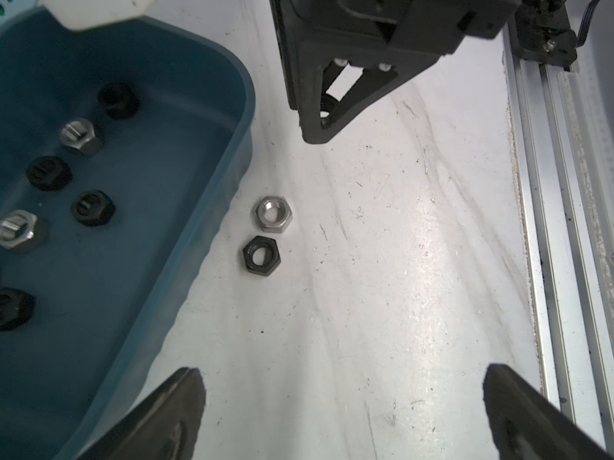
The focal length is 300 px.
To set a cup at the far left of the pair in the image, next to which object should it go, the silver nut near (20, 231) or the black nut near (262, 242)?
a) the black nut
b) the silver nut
b
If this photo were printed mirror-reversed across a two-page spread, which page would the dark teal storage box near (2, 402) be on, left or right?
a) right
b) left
a
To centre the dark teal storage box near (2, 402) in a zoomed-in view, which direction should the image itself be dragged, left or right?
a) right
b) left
a
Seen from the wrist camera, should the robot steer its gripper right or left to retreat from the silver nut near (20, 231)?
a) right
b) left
a
